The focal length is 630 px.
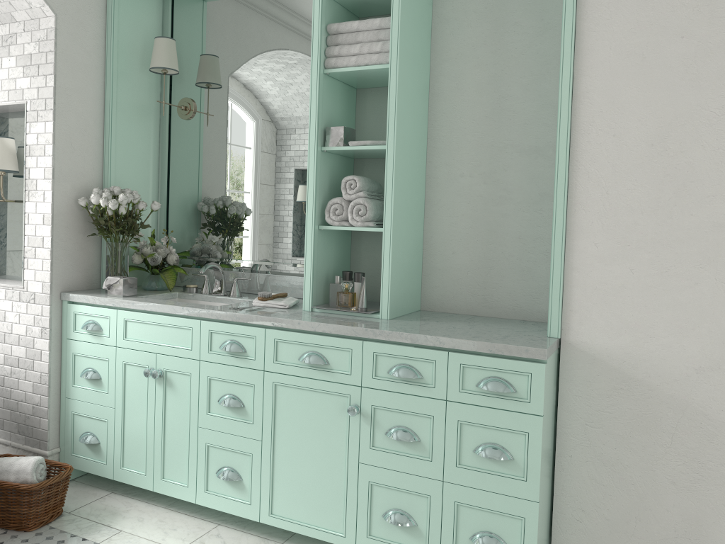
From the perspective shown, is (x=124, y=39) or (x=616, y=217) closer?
(x=616, y=217)

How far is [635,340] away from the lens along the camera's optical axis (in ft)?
8.64

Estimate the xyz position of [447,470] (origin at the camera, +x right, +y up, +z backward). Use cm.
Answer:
(37, -96, -269)

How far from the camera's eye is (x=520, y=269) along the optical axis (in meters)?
3.26

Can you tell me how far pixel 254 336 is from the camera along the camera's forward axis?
3.13 metres

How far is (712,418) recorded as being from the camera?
99.0 inches

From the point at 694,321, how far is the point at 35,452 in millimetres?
3632

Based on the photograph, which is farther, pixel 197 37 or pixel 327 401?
pixel 197 37

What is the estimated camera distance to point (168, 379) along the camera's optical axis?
338 centimetres

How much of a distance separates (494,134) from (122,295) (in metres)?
2.26

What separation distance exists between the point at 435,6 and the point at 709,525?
9.14 ft

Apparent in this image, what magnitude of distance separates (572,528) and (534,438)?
1.88 ft

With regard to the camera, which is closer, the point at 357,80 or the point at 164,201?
the point at 357,80

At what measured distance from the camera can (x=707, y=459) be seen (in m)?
2.53

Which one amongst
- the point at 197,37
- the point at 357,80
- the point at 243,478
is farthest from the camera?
the point at 197,37

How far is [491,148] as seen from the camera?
331 centimetres

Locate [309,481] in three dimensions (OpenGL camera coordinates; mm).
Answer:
(-256, -1127, -3000)

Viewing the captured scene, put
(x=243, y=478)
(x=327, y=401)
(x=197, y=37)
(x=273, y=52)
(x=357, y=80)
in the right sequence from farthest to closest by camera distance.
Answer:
(x=197, y=37), (x=273, y=52), (x=357, y=80), (x=243, y=478), (x=327, y=401)

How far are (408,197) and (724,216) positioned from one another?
1.43m

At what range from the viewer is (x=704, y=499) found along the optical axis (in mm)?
2533

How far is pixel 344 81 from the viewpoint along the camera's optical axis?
3466 millimetres

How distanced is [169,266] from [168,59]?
1.31m

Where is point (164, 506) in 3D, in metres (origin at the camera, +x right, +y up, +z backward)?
(-1.10, -1.45, -3.49)
